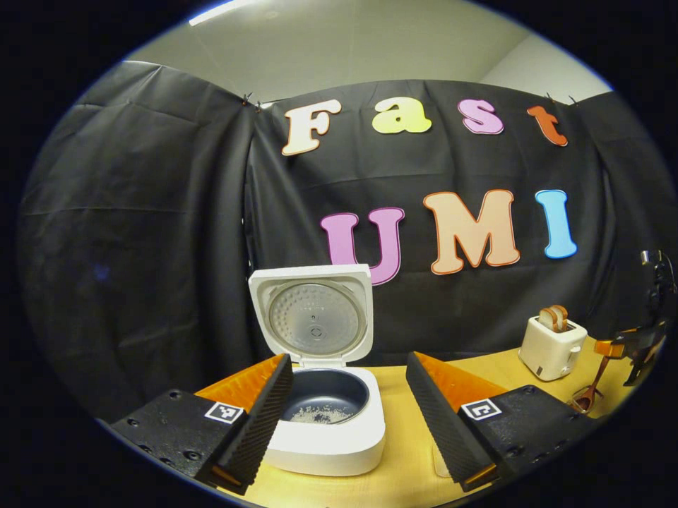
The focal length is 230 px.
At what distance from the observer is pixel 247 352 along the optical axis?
726 mm

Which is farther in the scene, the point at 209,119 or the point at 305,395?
the point at 209,119

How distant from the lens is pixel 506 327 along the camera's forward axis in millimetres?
611

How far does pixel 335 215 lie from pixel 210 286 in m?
0.51

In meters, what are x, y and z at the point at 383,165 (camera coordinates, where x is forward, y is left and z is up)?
(0.717, -0.153, 0.349)

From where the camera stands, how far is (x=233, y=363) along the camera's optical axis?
663 millimetres

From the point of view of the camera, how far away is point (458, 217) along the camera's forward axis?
0.64 meters

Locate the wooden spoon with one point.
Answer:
(590, 391)

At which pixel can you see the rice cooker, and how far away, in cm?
[328, 415], 34.9 cm

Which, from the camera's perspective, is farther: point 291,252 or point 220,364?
point 291,252

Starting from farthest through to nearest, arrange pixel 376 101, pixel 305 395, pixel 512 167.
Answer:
pixel 376 101
pixel 512 167
pixel 305 395

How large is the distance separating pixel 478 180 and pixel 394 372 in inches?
29.55

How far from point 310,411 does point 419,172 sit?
32.46 inches

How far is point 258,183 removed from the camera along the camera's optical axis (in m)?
0.81

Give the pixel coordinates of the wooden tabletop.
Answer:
(405, 451)

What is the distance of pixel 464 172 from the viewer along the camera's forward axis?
0.62m

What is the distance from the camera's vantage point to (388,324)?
736 millimetres

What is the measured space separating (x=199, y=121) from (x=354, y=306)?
0.86 metres

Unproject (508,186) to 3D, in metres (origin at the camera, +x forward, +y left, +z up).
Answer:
(0.576, -0.570, 0.265)

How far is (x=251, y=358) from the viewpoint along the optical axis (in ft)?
2.42
